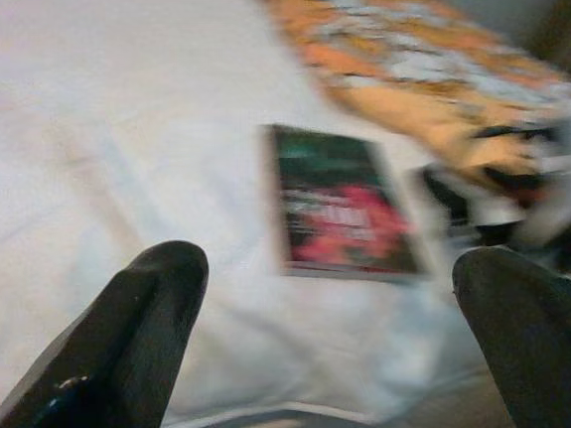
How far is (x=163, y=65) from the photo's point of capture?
0.528 meters

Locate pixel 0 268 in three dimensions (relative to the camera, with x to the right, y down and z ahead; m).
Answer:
(-0.189, 0.036, 0.274)

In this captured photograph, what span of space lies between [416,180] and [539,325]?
40.9 centimetres

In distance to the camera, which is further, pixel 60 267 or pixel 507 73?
pixel 507 73

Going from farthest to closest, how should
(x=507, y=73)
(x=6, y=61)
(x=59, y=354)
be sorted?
(x=507, y=73), (x=6, y=61), (x=59, y=354)

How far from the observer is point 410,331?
0.348m

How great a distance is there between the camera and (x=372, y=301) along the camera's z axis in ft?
1.123

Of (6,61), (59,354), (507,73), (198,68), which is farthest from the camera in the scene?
(507,73)

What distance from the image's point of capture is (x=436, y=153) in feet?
1.709

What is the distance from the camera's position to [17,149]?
1.149ft

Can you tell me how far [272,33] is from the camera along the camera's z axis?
0.700 meters

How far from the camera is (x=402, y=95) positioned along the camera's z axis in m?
0.560

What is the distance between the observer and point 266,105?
51.3 centimetres

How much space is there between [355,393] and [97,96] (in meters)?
0.386

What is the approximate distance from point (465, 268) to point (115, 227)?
27.9 centimetres

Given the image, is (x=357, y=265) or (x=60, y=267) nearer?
(x=60, y=267)

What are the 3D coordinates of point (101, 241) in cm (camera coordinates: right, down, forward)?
(-13.7, 2.1, 30.6)

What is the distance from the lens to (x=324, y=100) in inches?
21.88

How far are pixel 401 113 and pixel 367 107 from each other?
0.153ft

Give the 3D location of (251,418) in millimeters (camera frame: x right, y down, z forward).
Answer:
(-26, 157, 308)

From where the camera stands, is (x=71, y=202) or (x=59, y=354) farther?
(x=71, y=202)

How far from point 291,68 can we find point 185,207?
35.2 centimetres

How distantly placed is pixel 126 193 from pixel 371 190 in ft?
0.783
